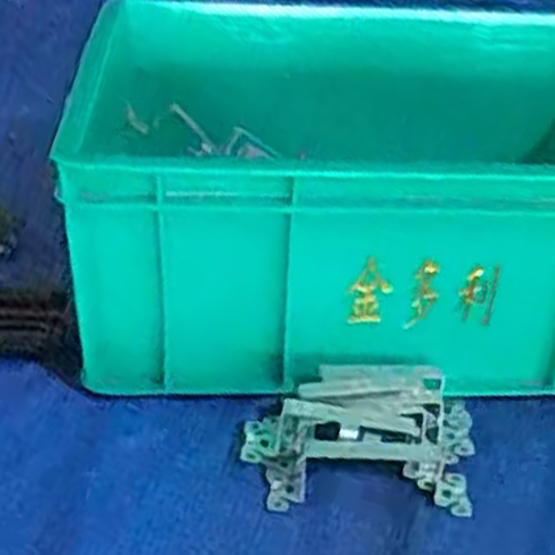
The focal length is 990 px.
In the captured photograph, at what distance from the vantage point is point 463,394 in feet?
1.918

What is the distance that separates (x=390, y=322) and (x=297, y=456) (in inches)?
3.97

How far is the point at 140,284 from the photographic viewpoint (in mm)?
559

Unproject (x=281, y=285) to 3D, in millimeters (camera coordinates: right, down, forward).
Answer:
(2, 5, 570)

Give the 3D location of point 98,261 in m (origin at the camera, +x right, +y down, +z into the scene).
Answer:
(-0.096, -0.008, 0.545)

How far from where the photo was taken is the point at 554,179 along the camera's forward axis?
50.9 cm

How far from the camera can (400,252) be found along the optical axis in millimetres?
542

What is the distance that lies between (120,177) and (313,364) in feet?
0.490

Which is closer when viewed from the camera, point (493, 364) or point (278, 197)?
point (278, 197)

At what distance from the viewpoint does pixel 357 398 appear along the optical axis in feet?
1.753

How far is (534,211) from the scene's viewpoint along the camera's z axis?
0.525 metres

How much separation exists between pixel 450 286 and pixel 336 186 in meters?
0.091

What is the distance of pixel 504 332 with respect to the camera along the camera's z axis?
57.0 centimetres

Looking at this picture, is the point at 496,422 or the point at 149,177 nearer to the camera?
the point at 149,177

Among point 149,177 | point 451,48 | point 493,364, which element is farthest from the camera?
point 451,48

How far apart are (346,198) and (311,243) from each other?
3.2 cm

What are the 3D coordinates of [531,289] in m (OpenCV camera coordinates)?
(0.142, 0.007, 0.555)

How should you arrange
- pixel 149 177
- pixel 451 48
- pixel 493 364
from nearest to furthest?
pixel 149 177, pixel 493 364, pixel 451 48

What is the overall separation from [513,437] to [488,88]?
0.334 meters

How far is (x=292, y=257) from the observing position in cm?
55.1

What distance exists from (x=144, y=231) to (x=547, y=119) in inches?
16.23

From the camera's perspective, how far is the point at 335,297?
22.29 inches

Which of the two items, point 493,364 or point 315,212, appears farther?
point 493,364
